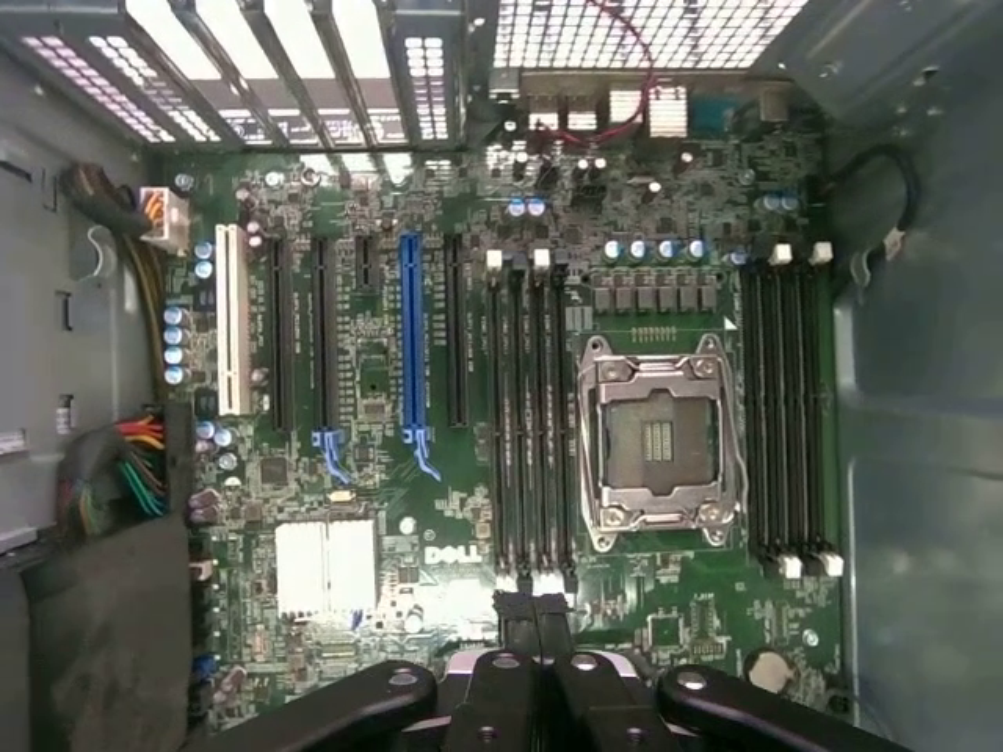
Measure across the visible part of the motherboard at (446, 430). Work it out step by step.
Physical span ~ 30.6 cm
Edge pixels: (194, 440), (833, 417)
Span in the image = sqrt((833 - 194)**2 + (440 - 417)**2) = 639 px
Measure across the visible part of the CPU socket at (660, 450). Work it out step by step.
Physical span ~ 8.2 cm
Edge pixels: (655, 356), (665, 528)
Span in the image = sqrt((665 - 655)**2 + (528 - 356)**2) = 172 px
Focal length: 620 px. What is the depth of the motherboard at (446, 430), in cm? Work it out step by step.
Depth = focal length * physical span / span in the image = 620 * 30.6 / 639 = 29.7 cm
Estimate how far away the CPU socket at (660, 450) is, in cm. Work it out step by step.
Depth = focal length * physical span / span in the image = 620 * 8.2 / 172 = 29.6 cm
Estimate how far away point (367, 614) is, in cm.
28.9
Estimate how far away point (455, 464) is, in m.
0.293
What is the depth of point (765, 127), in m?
0.293
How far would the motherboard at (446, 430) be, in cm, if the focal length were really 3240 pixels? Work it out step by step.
Depth = focal length * physical span / span in the image = 3240 * 30.6 / 639 = 155.2 cm
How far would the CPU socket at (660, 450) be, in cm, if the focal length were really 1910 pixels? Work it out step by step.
Depth = focal length * physical span / span in the image = 1910 * 8.2 / 172 = 91.1 cm
